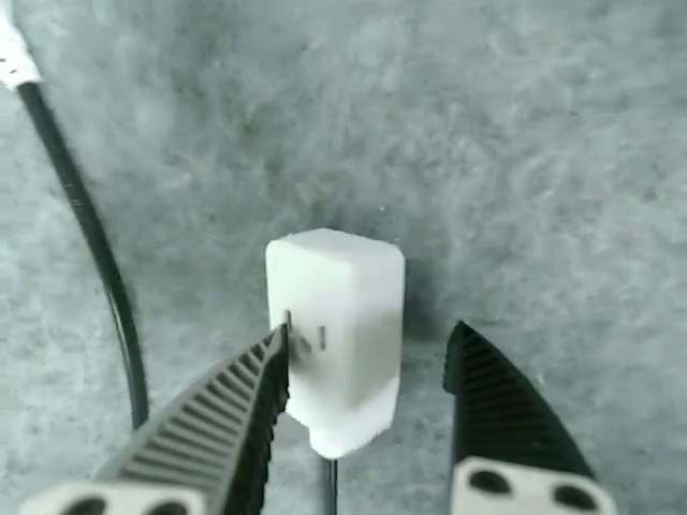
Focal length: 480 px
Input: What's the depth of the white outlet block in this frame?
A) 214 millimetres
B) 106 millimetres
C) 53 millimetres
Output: B
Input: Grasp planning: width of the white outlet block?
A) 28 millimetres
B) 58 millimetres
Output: A
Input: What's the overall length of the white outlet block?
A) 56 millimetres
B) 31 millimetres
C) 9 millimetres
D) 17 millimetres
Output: A
